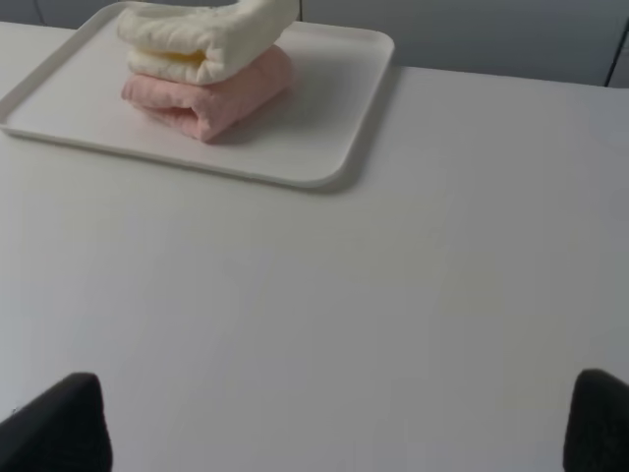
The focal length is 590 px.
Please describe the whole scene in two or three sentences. A cream folded cloth rests on top of a pink one on a white tray, toward the top left of a pale tabletop. The rest of the table is mostly bare, with a grey surface behind it. Two dark gripper fingers show at the lower left and lower right edges.
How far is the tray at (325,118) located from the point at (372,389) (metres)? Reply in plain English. distance from the tray at (325,118) to the point at (372,389) is roughly 0.303 m
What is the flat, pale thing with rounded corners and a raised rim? A white tray
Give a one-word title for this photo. Towels
